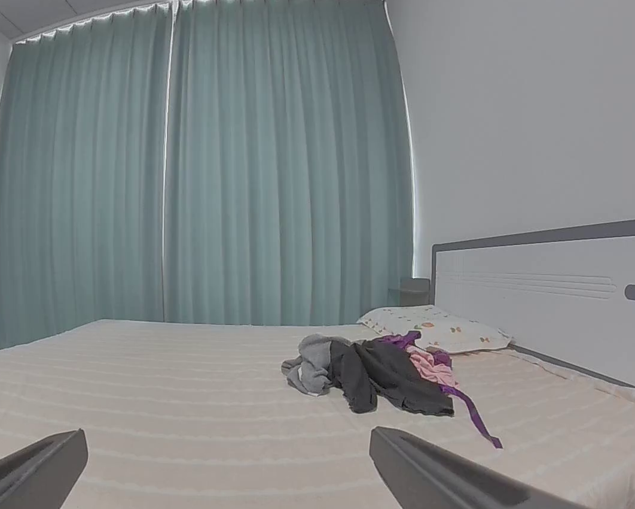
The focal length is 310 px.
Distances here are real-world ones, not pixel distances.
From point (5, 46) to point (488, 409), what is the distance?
3.960m

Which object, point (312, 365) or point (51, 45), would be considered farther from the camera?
point (51, 45)

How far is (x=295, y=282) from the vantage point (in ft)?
6.681

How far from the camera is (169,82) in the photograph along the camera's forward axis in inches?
75.74

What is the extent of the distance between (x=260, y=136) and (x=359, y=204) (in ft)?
2.625

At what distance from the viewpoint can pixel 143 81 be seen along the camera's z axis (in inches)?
74.48

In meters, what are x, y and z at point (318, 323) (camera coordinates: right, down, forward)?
(0.018, 0.455, 2.059)

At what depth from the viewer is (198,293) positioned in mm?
1915

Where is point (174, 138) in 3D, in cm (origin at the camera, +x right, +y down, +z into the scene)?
(-93.6, -82.6, 192.2)

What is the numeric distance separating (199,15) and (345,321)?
2541 mm

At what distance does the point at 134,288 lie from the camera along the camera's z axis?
72.19 inches

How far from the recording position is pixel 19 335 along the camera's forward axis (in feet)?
5.350

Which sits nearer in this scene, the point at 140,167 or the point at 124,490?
the point at 124,490

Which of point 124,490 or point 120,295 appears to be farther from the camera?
point 120,295

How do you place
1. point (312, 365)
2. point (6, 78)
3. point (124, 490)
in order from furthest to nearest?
point (6, 78)
point (312, 365)
point (124, 490)

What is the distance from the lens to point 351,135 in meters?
2.140

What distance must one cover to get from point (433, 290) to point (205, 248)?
143.1cm

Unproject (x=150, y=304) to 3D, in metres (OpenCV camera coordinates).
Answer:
(-1.101, 0.328, 1.850)

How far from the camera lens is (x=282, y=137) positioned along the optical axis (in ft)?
6.736

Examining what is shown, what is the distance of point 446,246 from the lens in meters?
1.731

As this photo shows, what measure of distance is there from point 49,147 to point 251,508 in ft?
8.776

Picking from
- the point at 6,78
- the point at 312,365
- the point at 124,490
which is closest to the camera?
the point at 124,490

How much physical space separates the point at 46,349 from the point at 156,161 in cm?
147.7
